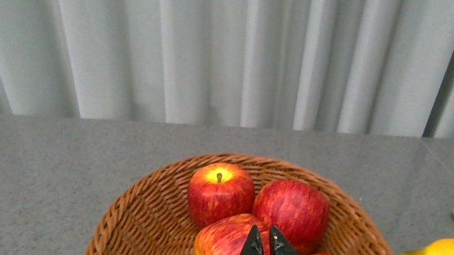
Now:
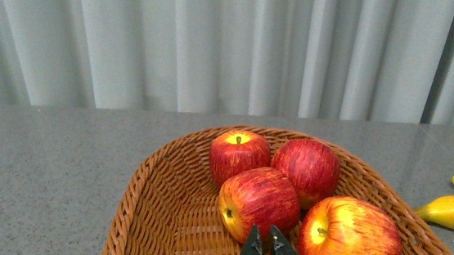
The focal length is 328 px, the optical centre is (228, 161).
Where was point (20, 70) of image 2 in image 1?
[0, 76]
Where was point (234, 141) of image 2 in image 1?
[214, 179]
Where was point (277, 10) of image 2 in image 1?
[271, 16]
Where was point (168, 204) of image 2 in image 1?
[140, 250]
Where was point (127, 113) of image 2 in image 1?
[112, 123]
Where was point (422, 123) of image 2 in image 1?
[425, 136]
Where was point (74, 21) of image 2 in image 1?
[54, 26]
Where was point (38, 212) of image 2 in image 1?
[4, 251]
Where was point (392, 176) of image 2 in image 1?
[389, 205]
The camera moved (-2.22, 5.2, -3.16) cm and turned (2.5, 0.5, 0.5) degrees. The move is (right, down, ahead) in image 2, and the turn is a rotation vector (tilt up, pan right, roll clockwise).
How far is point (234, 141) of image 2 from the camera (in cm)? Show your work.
Same point in image 1: (214, 179)
Lens distortion: small
Without the rotation = (214, 179) rotated by (-2.5, -0.5, -0.5) degrees = (211, 194)
Parallax in y = 194 - 141 = 53 px
Pixels from centre = 194 - 161 = 33 px
Depth = (focal length * move down - pixels from centre * move ahead) / parallax = (328 * 5.2 - 33 * (-3.16)) / 53 = (1705.6 - (-104.28)) / 53 = 1809.88 / 53 = 34.1 cm
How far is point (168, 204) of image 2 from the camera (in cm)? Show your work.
Same point in image 1: (140, 250)
Lens distortion: small
Without the rotation = (140, 250) rotated by (-2.5, -0.5, -0.5) degrees = (137, 267)
Parallax in y = 267 - 204 = 63 px
Pixels from centre = 267 - 161 = 106 px
Depth = (focal length * move down - pixels from centre * move ahead) / parallax = (328 * 5.2 - 106 * (-3.16)) / 63 = (1705.6 - (-334.96)) / 63 = 2040.56 / 63 = 32.4 cm
